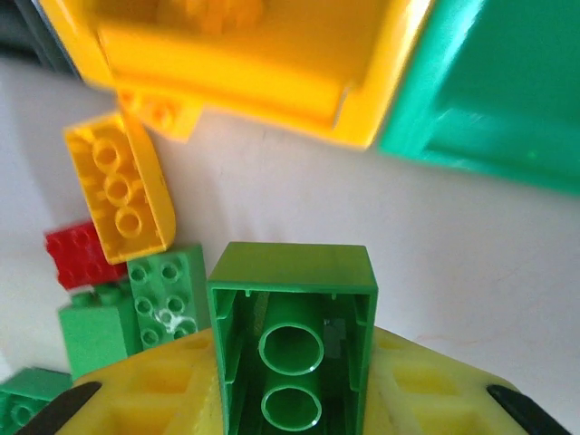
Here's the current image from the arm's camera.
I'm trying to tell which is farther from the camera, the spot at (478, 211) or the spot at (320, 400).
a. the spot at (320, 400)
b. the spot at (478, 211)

b.

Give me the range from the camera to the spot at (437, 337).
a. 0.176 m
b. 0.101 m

a.

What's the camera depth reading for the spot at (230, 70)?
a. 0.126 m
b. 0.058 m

a.

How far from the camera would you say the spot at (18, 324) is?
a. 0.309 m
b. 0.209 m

b.

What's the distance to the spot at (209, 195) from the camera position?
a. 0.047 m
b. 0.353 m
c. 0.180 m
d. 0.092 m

c.

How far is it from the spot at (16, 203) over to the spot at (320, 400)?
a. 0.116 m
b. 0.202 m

b.

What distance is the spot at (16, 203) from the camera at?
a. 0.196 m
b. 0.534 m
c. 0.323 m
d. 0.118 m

a.

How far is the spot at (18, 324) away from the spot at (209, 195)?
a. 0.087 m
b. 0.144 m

b.

